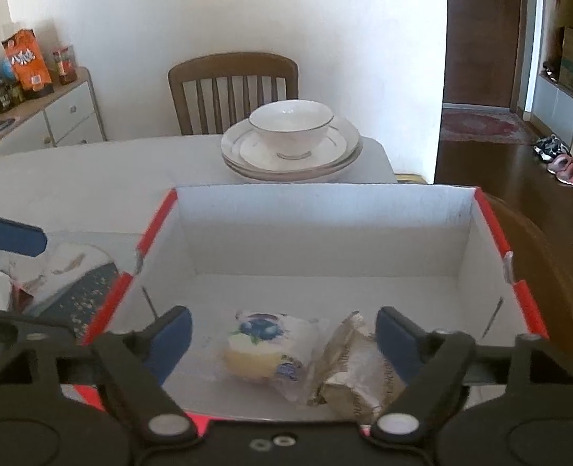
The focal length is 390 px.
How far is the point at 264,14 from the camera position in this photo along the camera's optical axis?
43.83 inches

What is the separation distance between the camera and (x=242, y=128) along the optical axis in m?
0.59

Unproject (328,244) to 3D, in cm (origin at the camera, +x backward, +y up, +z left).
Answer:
(-36.7, -1.1, -4.0)

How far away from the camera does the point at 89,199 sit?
1.848 feet

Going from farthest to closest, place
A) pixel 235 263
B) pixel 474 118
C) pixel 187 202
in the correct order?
pixel 474 118 → pixel 235 263 → pixel 187 202

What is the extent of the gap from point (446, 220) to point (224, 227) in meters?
0.21

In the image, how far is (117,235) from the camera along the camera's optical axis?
481 mm

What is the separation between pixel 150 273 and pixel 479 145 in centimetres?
245.8

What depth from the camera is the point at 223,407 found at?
280 mm

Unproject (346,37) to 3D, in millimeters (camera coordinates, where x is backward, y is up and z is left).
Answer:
(-1136, 630, -195)

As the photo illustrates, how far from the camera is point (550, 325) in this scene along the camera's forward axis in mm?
298

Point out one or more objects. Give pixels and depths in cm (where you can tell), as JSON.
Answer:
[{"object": "white worktop", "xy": [95, 174], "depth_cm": 62.7}, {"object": "open red-sided cardboard box", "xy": [324, 225], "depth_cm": 35.4}, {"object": "crumpled gold foil packet", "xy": [345, 372], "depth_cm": 25.9}, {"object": "white bowl", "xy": [290, 126]}, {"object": "clear-wrapped blueberry cake", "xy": [268, 348]}, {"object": "box stand stacked white plates", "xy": [293, 167], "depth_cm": 52.0}]

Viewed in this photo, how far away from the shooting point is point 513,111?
2651 mm

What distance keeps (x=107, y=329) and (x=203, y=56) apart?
120.5cm

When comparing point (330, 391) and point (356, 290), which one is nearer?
point (330, 391)

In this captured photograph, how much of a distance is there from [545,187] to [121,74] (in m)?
2.18

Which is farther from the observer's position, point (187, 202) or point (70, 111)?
point (70, 111)

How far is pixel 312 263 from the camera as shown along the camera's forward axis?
0.38m
